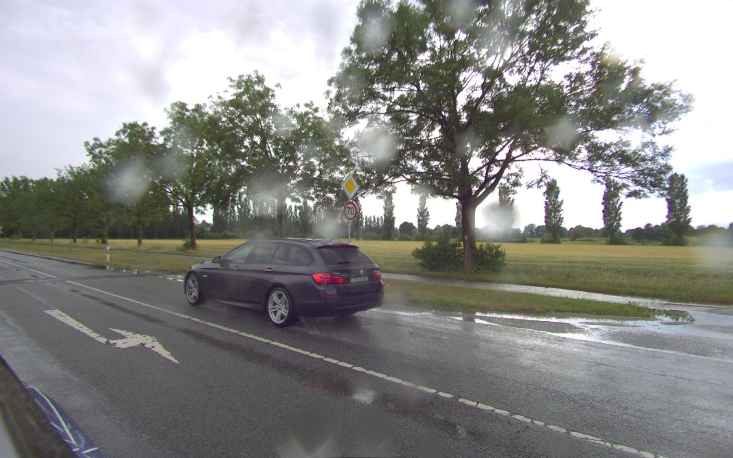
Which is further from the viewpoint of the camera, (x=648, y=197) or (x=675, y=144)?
(x=648, y=197)

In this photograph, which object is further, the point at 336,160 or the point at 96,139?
the point at 96,139

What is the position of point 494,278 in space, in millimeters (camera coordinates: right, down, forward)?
(5215, 1934, 14870)

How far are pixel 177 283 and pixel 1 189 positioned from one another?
311ft

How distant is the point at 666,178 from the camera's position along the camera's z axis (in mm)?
13812

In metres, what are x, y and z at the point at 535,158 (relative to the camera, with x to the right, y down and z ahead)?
(7.60, -2.90, 16.53)

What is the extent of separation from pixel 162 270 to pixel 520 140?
1700 centimetres

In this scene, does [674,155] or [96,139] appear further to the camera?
[96,139]

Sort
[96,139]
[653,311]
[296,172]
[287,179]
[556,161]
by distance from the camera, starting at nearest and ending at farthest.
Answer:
[653,311] < [556,161] < [287,179] < [296,172] < [96,139]

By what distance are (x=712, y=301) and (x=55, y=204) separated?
255ft

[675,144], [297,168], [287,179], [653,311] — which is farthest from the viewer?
[297,168]

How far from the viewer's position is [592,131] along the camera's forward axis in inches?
457

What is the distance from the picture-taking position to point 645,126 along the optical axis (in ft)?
36.0

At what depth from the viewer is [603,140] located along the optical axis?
1187cm

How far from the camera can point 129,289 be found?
35.4 ft

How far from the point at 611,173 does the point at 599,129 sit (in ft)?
12.4

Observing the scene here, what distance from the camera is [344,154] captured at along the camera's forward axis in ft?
61.4

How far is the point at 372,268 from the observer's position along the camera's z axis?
5.25m

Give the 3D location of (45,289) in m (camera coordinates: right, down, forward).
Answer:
(-8.60, 1.65, 10.39)

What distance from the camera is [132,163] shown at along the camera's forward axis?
3013 cm

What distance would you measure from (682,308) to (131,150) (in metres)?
34.0

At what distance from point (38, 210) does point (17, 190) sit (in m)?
28.4

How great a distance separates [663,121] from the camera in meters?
11.7
